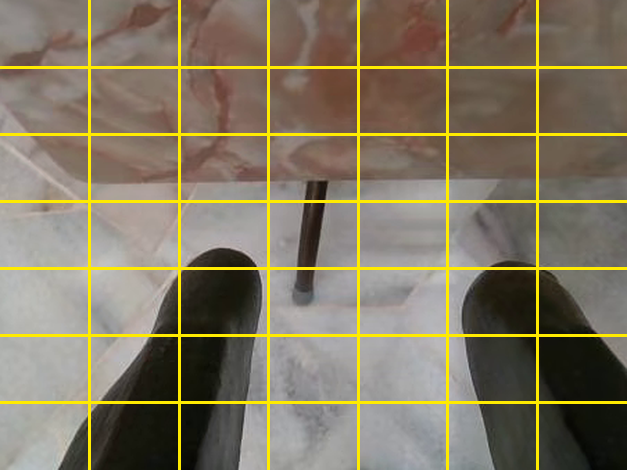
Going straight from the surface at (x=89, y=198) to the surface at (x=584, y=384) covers 77 centimetres.
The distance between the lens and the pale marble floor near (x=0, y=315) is 72 centimetres.
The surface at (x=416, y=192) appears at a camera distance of 75 centimetres.
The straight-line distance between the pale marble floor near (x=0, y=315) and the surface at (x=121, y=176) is 37 centimetres.
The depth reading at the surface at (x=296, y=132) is 42 centimetres.
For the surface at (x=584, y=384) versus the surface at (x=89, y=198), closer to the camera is the surface at (x=584, y=384).
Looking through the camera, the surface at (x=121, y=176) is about 48 centimetres away.
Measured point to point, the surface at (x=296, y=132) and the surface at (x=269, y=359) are 35 centimetres apart.
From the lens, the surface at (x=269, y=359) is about 68 centimetres away.
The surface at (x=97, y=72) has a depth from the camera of 35 centimetres.
